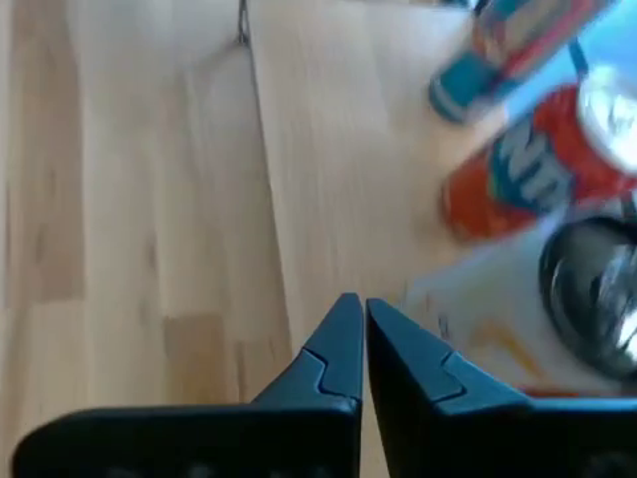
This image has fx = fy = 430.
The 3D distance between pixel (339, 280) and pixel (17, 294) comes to 19.3 centimeters.
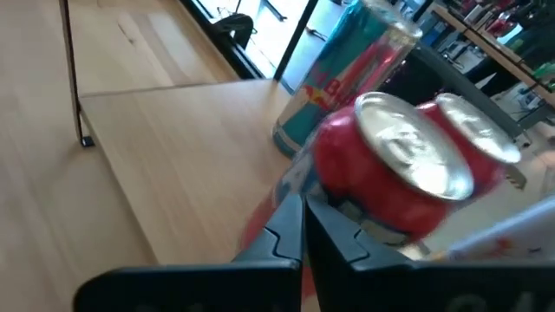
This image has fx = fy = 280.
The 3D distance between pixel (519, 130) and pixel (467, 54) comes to 88.9 centimeters.
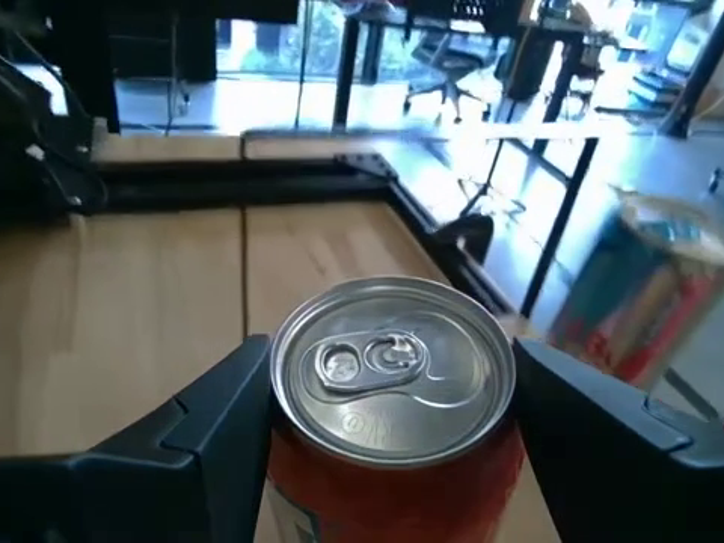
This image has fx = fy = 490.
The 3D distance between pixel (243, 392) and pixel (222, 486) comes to 1.4 centimeters.
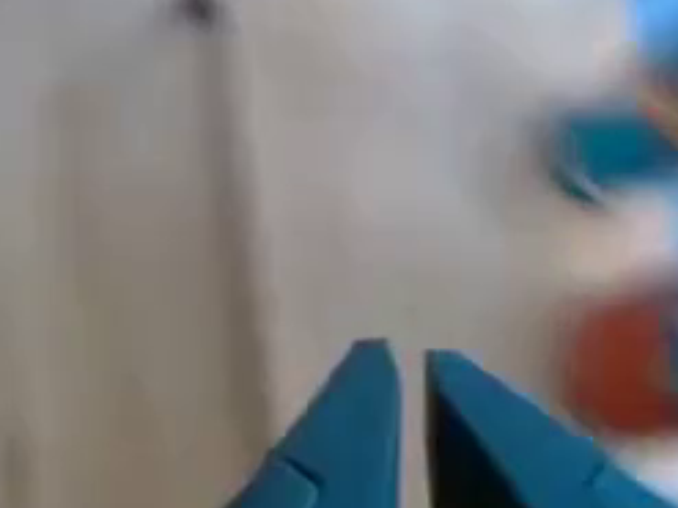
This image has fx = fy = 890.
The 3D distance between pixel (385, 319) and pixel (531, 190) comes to 8.9 centimeters.
